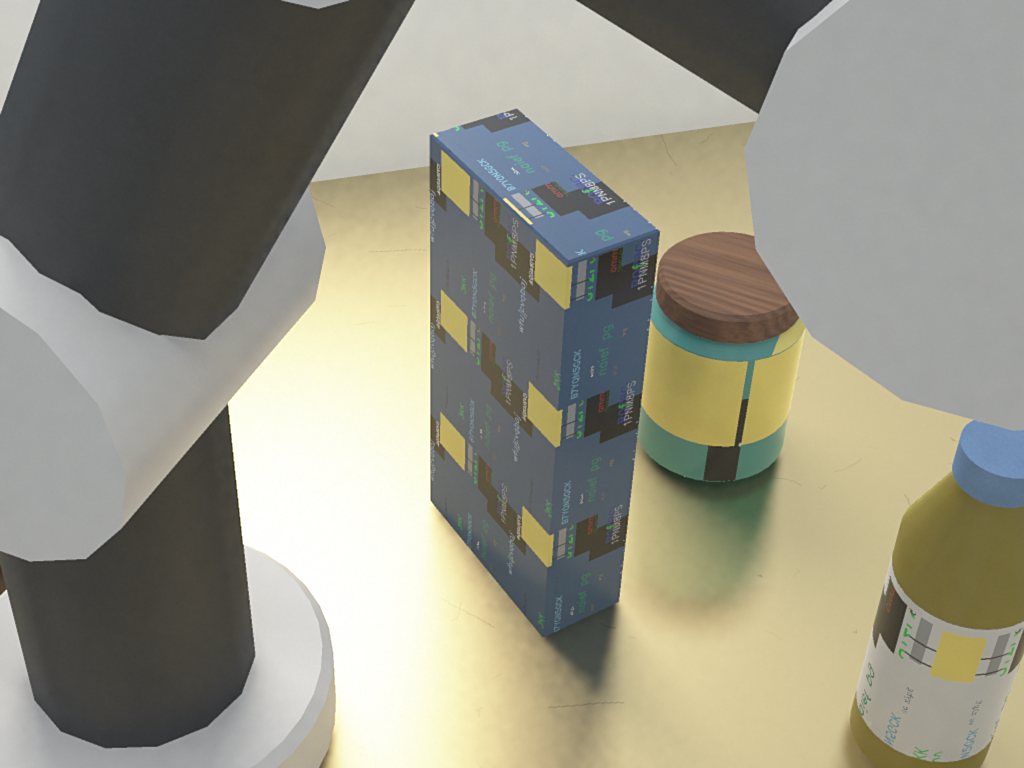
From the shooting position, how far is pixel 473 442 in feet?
2.12

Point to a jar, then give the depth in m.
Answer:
(718, 360), 0.673 m

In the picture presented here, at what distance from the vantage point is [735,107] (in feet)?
3.11

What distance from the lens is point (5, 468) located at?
0.46m

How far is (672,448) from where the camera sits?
713 millimetres

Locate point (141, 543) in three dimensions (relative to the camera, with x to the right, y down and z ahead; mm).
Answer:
(-114, 49, 504)

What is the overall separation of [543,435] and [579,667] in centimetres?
10.8

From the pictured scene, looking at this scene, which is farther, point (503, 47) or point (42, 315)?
point (503, 47)

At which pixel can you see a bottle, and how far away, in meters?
[949, 614], 0.548 meters

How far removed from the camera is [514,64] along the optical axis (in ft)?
2.90

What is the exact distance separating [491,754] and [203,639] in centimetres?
12.6

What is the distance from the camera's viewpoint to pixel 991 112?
29.9 centimetres

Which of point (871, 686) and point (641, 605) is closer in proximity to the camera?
point (871, 686)

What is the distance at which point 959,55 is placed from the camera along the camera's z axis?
0.966ft

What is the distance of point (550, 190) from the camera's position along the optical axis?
0.56m

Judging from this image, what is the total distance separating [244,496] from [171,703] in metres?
0.17

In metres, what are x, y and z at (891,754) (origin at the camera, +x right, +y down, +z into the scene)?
(0.140, 0.136, 0.602)

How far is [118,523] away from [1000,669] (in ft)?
1.00
